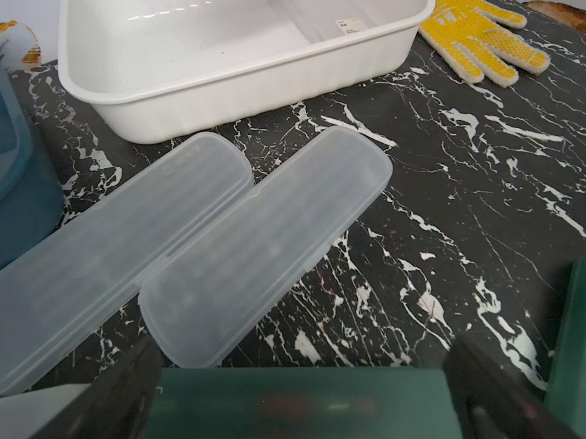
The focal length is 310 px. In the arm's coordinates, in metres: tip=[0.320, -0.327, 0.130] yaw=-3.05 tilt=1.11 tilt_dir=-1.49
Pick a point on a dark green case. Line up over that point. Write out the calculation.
Dark green case: pixel (304, 416)
Spot straight below the gripper: (302, 385)
Gap right in the picture ≈ 0.001 m
Gap up in the picture ≈ -0.013 m
Picture right, in the arm's axes = (cos(yaw), sin(yaw)) = (cos(-3.05), sin(-3.05)) = (-0.996, -0.091)
Picture up, in the arm's axes = (-sin(yaw), cos(yaw)) = (0.091, -0.996)
Move = gap right × picture right + gap up × picture up = 0.001 × (-0.996, -0.091) + (-0.013) × (0.091, -0.996) = (-0.002, 0.013) m
Target = tip + move = (0.320, -0.327) + (-0.002, 0.013) = (0.318, -0.314) m
Distance to move = √((-0.002)² + 0.013²) = 0.013 m
Lined up before moving (within 0.02 m)? 0.013 < 0.02, so yes
